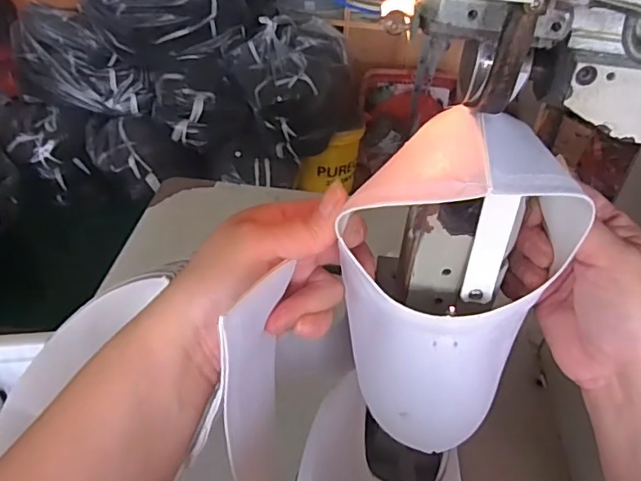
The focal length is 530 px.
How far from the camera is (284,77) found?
156.5 centimetres

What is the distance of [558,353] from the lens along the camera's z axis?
287mm

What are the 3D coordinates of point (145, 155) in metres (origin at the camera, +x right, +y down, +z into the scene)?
(-0.535, -0.262, 1.655)

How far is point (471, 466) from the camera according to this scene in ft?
1.36

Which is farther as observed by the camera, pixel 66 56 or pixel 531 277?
pixel 66 56

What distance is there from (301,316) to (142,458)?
0.10 meters

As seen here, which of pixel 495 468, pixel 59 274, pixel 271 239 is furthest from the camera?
pixel 59 274

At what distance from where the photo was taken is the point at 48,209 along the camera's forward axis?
1.70 meters

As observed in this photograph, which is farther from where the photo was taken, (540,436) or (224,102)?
(224,102)

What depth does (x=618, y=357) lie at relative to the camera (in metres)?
0.25

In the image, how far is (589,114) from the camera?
217 mm

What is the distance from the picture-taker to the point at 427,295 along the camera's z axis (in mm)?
286

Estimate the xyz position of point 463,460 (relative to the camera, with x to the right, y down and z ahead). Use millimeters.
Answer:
(115, 176, 414)

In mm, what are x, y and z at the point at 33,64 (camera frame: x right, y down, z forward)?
(-839, -517, 1605)

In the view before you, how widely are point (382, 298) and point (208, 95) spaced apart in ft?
4.90

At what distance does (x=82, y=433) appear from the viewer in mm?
234

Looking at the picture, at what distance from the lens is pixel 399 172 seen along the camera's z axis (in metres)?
0.24

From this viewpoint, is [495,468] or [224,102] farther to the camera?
[224,102]

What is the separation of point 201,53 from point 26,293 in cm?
88.2

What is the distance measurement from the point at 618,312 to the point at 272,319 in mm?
170

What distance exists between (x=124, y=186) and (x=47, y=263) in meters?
0.34

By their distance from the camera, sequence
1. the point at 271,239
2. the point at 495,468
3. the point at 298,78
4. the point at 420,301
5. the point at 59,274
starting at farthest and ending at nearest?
the point at 59,274, the point at 298,78, the point at 495,468, the point at 420,301, the point at 271,239

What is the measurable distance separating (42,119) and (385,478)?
5.424 ft
